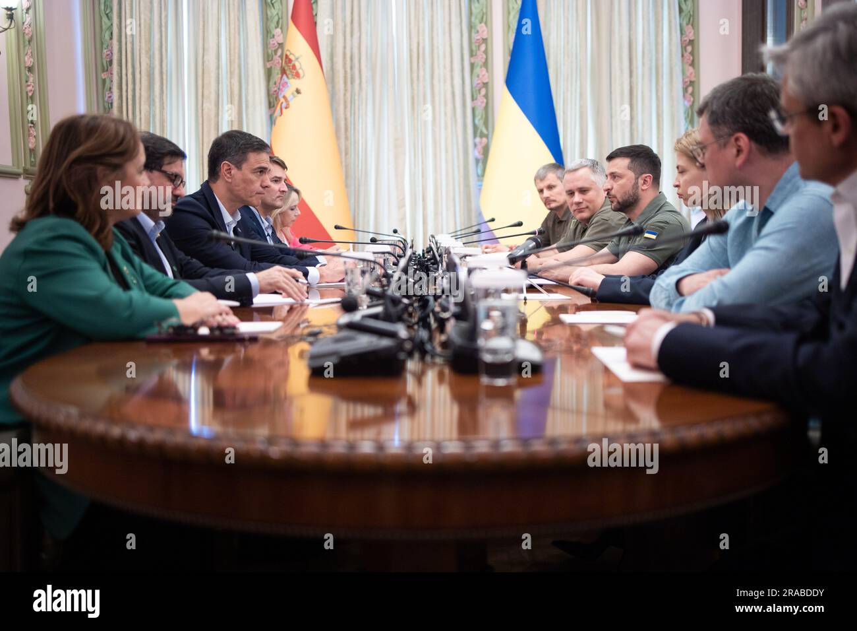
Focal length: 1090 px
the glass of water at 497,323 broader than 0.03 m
yes
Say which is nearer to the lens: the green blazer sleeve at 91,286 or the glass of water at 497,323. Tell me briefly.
The glass of water is nearer.
